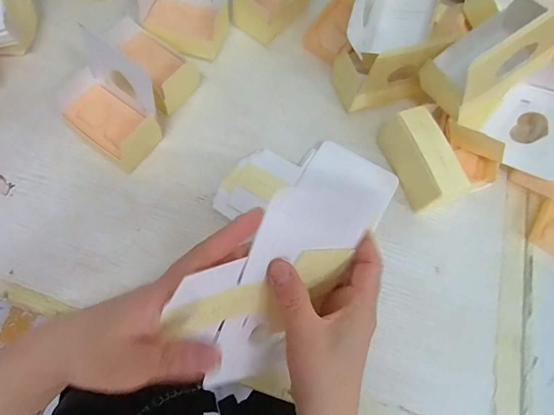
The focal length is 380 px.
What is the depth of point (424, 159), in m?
0.382
